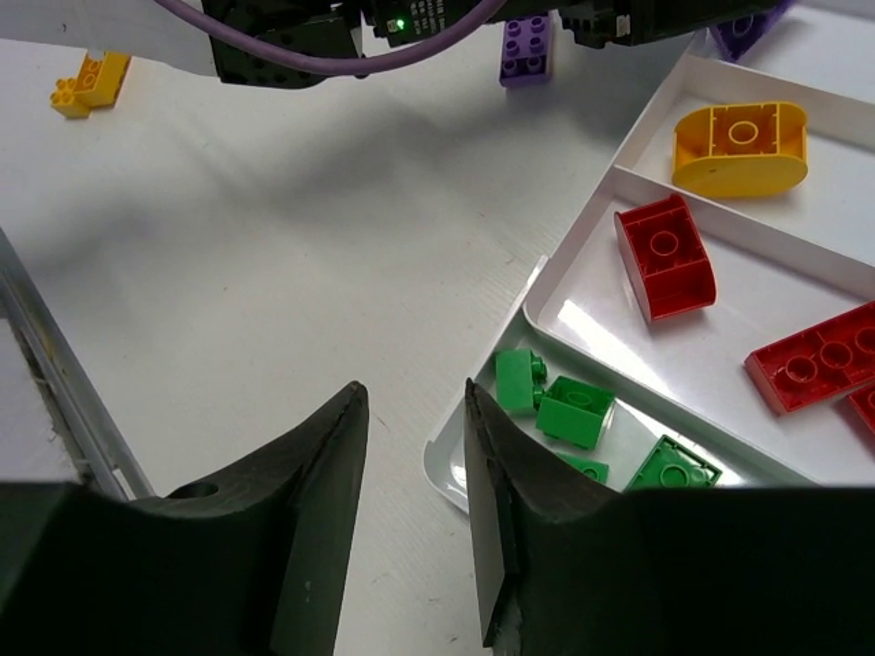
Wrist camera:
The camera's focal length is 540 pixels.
| lateral gap to the purple lego near x=527, y=47 (centimeters; positive means right) | 6.4 |
| fingertip distance (the white tray near x=790, y=256) (centimeters) | 23.6 |
| range to the green lego near x=576, y=413 from gripper tips (centimeters) | 14.0 |
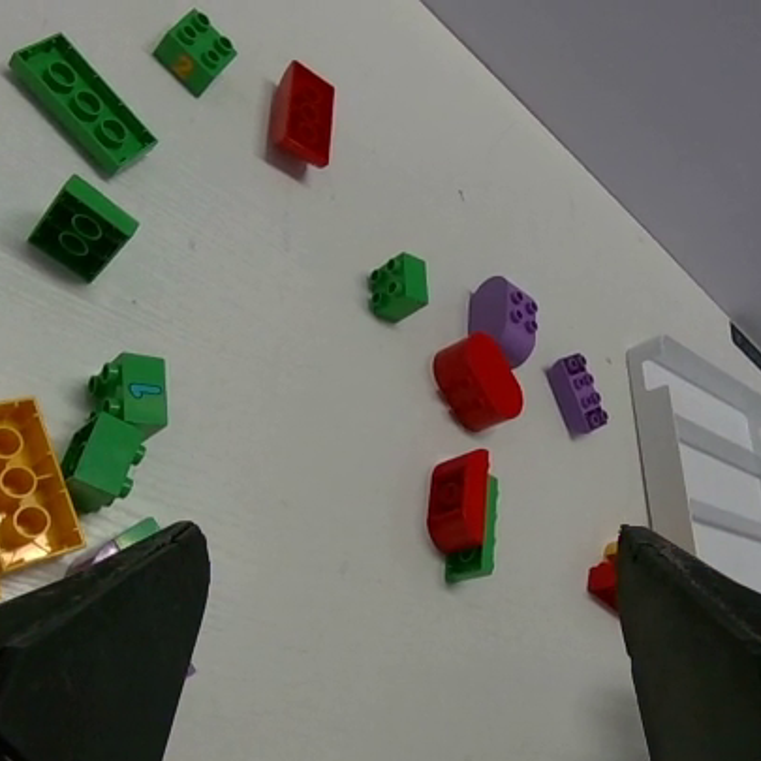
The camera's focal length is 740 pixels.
| lateral gap to the rounded red plastic brick near x=476, y=380 (centimeters; count right as positive) | 3.0 |
| fingertip distance (the green brick near x=49, y=66) (centimeters) | 33.2 |
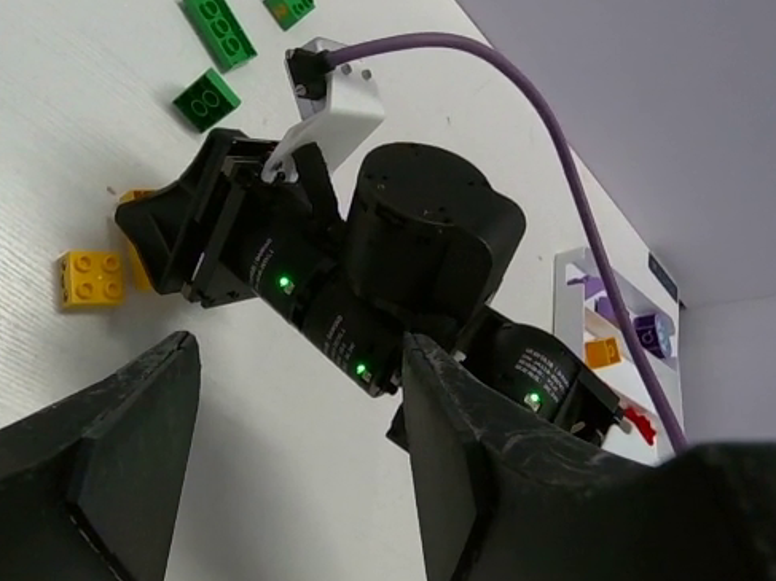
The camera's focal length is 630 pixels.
| lateral gap to the green lego near x=207, y=8 (centimeters; positive means right) | -8.6 |
| fingertip distance (the yellow brick near x=90, y=274) (centimeters) | 25.8 |
